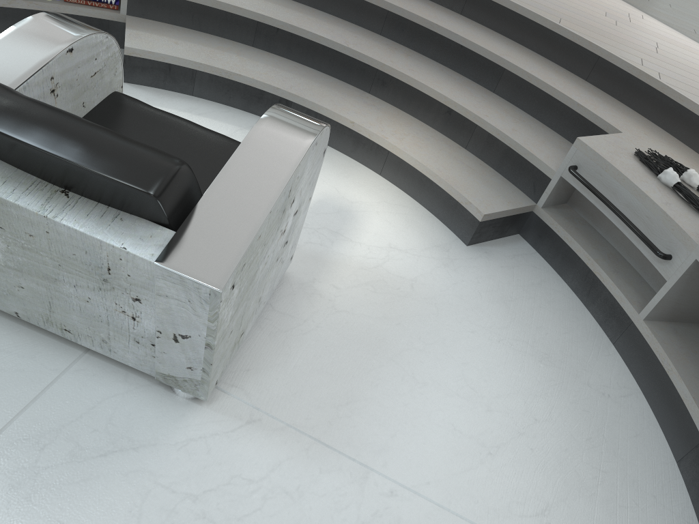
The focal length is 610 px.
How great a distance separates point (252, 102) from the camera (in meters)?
2.85

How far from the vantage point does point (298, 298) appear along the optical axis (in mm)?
2028

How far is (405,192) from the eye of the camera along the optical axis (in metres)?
2.75

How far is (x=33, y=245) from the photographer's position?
4.36 feet

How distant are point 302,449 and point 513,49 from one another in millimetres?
2382

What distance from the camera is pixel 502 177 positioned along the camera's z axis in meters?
2.76

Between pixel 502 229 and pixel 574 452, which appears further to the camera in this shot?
pixel 502 229

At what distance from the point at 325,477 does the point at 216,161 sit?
0.92m

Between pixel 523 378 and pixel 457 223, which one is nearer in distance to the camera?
pixel 523 378

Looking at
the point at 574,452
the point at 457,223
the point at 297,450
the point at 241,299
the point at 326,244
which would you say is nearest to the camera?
the point at 241,299

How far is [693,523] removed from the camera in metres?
1.80

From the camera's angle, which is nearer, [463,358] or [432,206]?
[463,358]

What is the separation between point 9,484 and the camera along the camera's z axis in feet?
4.35

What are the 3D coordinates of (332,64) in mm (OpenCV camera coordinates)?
(-83, -895, 3017)

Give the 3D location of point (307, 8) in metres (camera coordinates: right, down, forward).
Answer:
(-0.22, -1.24, 3.20)

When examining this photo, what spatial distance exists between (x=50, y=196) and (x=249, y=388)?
75cm

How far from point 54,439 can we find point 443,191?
175 cm

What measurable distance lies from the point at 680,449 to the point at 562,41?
2.05 meters

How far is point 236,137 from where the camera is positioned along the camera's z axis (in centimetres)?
268

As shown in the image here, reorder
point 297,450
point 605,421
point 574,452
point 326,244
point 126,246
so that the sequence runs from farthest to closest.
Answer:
point 326,244, point 605,421, point 574,452, point 297,450, point 126,246

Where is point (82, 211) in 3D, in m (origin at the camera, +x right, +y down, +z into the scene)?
(-0.56, -0.07, 1.26)

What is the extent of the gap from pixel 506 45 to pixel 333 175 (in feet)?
4.08

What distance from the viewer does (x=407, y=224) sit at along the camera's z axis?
255cm
